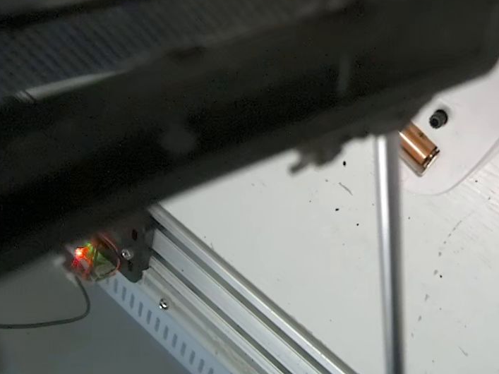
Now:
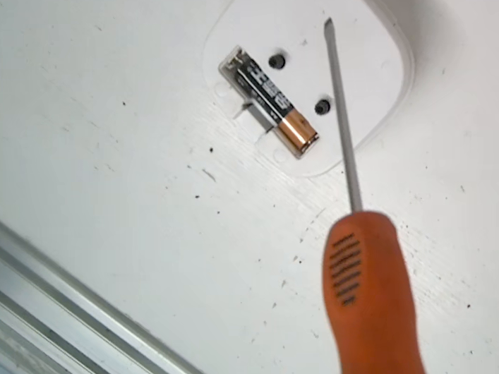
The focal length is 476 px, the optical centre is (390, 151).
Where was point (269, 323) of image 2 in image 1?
[417, 336]
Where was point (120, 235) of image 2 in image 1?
[277, 245]
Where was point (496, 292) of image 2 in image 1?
out of view
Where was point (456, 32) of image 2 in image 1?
out of view
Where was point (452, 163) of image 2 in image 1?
out of view
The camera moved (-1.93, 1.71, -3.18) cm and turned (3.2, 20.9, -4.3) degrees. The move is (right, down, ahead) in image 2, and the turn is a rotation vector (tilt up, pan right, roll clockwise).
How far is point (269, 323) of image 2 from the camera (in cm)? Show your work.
Same point in image 1: (417, 336)
Lens distortion: small, but non-square pixels can throw off triangulation
Depth ≈ 30.6 cm
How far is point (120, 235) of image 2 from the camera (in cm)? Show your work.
Same point in image 1: (277, 245)
Lens distortion: small, but non-square pixels can throw off triangulation
Depth ≈ 30.8 cm
